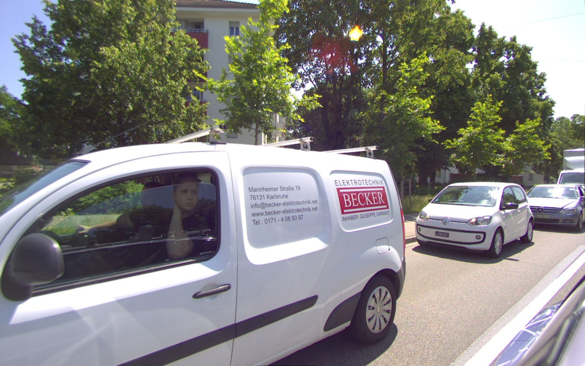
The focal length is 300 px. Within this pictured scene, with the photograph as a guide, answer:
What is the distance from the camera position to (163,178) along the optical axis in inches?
65.0

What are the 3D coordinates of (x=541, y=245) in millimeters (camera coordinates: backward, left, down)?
(-7125, -5951, 1485)

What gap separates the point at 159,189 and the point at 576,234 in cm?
1154

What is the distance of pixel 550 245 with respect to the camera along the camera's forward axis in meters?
7.02

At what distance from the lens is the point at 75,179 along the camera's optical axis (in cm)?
150

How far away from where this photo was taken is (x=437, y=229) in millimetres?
6396

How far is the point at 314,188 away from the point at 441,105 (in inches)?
1014

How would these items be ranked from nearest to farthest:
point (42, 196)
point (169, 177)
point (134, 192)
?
1. point (42, 196)
2. point (134, 192)
3. point (169, 177)

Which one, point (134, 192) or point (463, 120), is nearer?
point (134, 192)

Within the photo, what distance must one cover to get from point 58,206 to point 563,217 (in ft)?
40.7

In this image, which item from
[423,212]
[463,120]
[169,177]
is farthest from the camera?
[463,120]

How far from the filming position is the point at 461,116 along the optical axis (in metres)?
23.5

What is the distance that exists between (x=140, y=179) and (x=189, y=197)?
332 millimetres

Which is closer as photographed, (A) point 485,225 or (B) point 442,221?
(A) point 485,225

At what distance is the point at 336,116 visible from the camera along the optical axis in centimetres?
1630

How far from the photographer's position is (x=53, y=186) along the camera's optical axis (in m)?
1.39

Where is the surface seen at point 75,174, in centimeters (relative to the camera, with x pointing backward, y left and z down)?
(-150, 106, -3)

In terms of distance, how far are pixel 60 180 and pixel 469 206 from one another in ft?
23.1

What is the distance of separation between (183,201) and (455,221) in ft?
19.3

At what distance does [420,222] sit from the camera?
22.2ft

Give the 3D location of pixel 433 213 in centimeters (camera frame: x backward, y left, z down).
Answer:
(-662, -317, 72)

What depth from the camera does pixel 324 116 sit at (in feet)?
53.2

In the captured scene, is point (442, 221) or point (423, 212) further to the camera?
point (423, 212)
